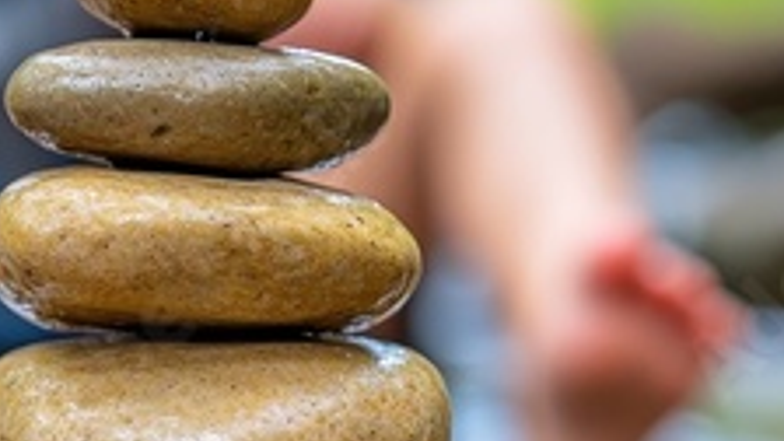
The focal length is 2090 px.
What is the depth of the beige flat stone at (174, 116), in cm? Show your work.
Edges: (4, 92), (388, 121)
Real size ≈ 6.5 cm
Apparent size = √((388 - 4)² + (121 - 92)²) = 385 px
Distance = focal length × real size / apparent size = 2090 × 6.5 / 385 = 35.3 cm
